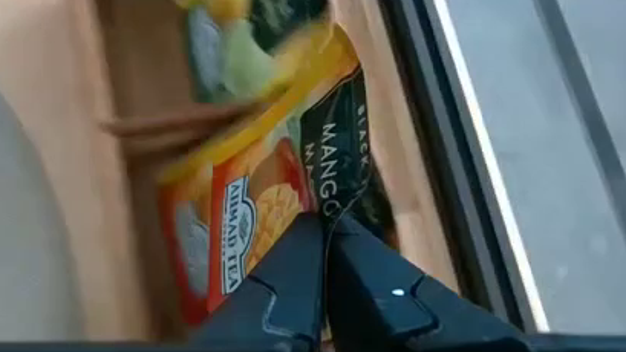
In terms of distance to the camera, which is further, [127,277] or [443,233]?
[443,233]

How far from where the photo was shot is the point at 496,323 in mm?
65

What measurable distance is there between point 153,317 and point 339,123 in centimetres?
12.0

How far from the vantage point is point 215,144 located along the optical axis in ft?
0.519

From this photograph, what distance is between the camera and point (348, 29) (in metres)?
0.251

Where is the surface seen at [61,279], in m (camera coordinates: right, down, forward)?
(-0.095, 0.039, 0.182)

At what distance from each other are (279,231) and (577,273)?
137.3 cm

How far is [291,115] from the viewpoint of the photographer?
123 millimetres

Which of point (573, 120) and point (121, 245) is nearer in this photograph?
point (121, 245)

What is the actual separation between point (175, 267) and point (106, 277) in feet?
0.098

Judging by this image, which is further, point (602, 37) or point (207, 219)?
point (602, 37)

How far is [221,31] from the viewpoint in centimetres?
18.4

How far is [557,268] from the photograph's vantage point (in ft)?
4.194

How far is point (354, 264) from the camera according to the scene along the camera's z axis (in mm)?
82

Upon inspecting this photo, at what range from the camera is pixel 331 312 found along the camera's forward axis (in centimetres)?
9.6

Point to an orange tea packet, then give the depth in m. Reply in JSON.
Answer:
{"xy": [254, 227], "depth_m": 0.129}

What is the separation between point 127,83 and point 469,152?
0.156m

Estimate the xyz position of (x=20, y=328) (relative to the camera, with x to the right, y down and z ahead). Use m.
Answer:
(-0.106, 0.055, 0.174)
